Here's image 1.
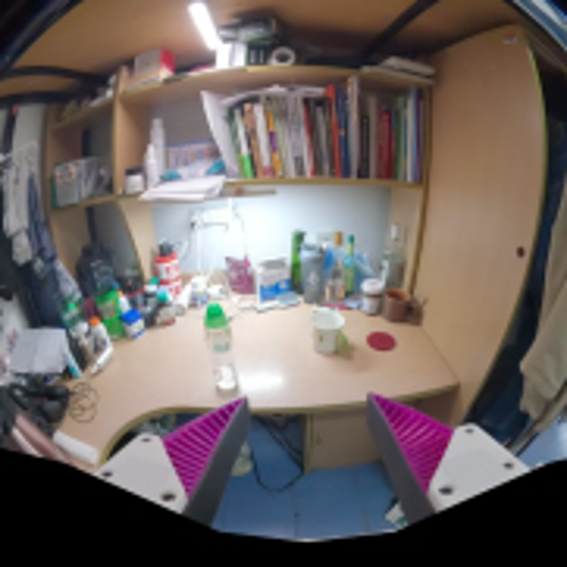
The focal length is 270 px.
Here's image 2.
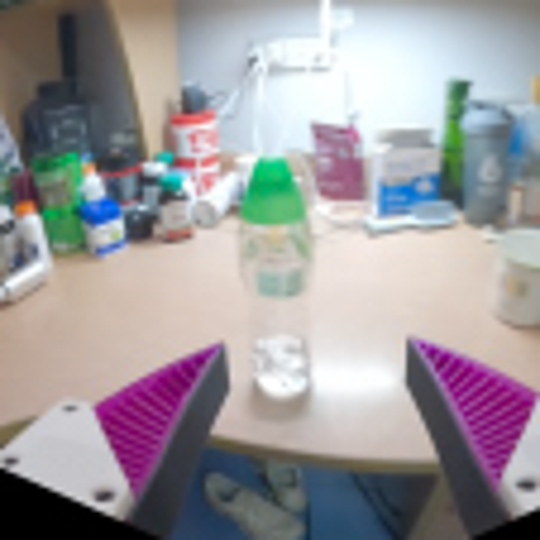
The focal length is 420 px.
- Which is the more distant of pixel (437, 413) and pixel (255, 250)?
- pixel (255, 250)
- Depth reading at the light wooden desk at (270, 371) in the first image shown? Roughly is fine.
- 71 cm
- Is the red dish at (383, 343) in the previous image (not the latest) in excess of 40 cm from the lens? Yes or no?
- yes
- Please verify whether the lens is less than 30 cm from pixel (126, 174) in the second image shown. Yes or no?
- no
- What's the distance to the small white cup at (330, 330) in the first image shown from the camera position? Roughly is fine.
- 72 cm
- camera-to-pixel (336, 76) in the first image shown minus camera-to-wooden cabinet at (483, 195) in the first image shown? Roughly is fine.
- 15 cm
